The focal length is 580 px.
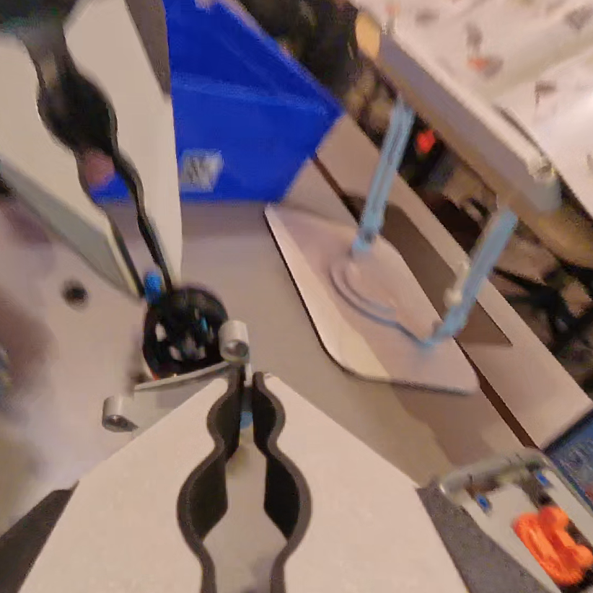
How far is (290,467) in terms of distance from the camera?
0.095 metres

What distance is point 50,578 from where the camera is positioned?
0.223 feet

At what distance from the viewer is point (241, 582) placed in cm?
25.9

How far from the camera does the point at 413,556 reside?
0.077 metres

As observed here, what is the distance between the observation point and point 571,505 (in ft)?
0.782

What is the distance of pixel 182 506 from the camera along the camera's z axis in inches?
3.30

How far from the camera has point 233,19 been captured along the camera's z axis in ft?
2.163
